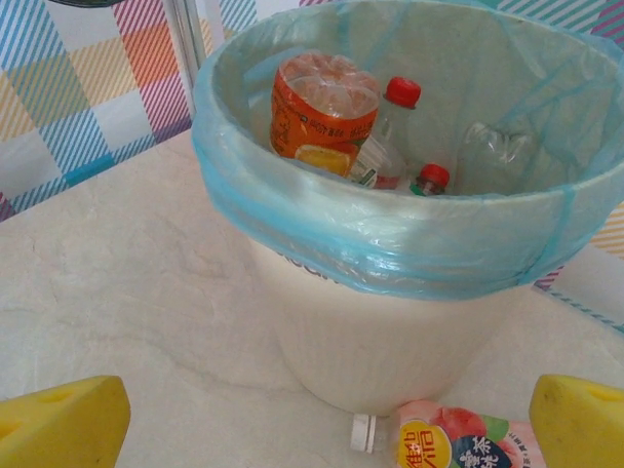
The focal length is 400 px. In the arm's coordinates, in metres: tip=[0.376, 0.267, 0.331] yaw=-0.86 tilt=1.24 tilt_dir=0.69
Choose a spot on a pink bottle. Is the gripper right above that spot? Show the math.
Pink bottle: pixel (467, 452)
Where the gripper would land: below the image
Error right in the image ~ 0.120 m
Error up in the image ~ 0.067 m
Image right, in the arm's axes = (cos(yaw), sin(yaw)) = (cos(-0.86), sin(-0.86)) = (0.652, -0.758)
Image up, in the arm's axes = (-sin(yaw), cos(yaw)) = (0.758, 0.652)
Move = error right * image right + error up * image up = 0.120 * (0.652, -0.758) + 0.067 * (0.758, 0.652) = (0.129, -0.047) m
Target = tip + move = (0.376, 0.267) + (0.129, -0.047) = (0.505, 0.220) m
Distance to move = sqrt(0.129**2 + (-0.047)**2) = 0.137 m
Lined up (within 0.02 m)? 0.137 >= 0.02, so no
